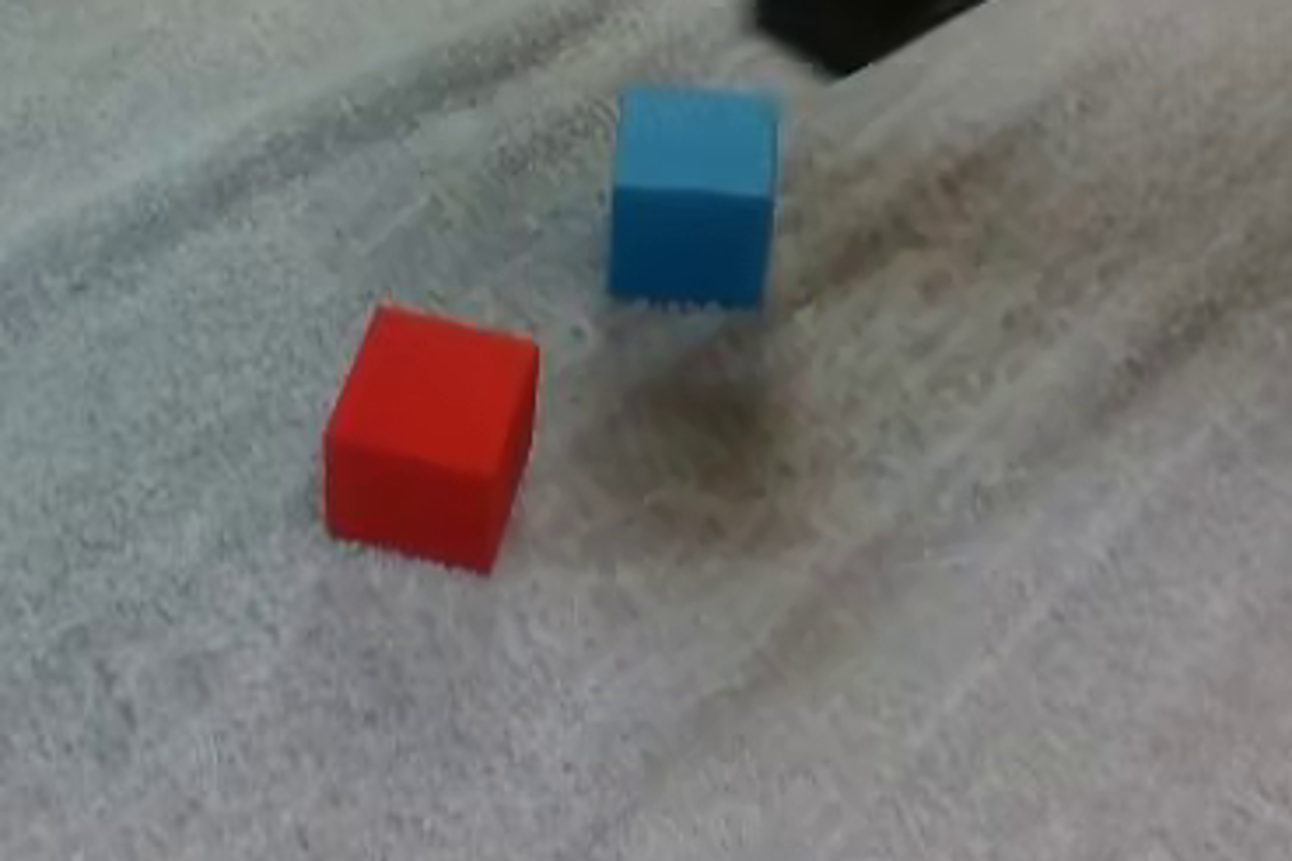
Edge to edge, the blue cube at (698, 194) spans 4.0 cm.
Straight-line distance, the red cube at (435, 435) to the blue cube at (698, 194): 9.6 cm.
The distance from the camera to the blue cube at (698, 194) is 50.6 cm.
